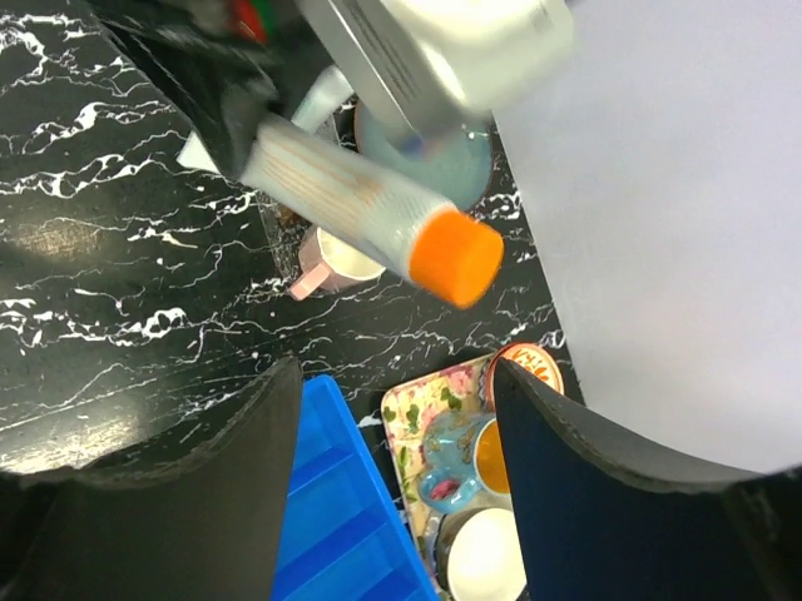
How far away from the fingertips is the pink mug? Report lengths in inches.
12.9 inches.
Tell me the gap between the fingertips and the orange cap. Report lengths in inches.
1.6 inches.
